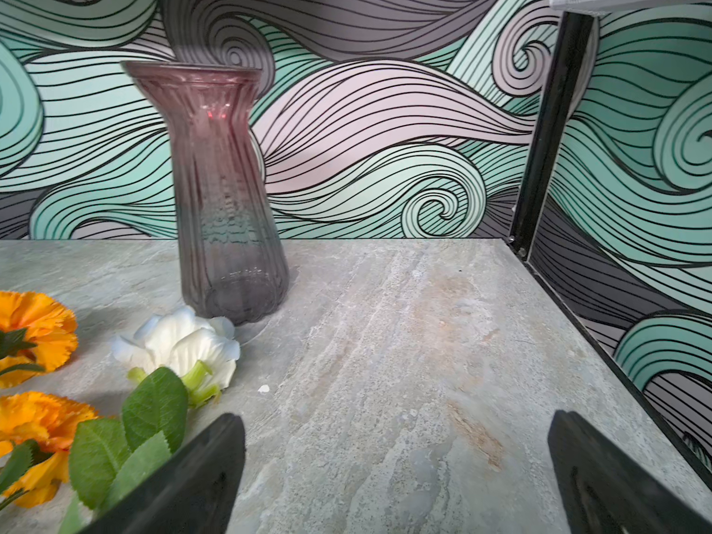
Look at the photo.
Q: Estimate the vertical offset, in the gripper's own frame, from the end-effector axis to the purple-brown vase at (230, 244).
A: 4 cm down.
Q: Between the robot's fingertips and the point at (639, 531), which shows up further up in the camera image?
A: The robot's fingertips.
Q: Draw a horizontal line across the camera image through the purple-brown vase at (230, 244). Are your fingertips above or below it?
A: Below.
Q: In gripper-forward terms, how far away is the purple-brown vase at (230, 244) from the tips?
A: 20 cm.
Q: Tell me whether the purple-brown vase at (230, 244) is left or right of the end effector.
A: Left.
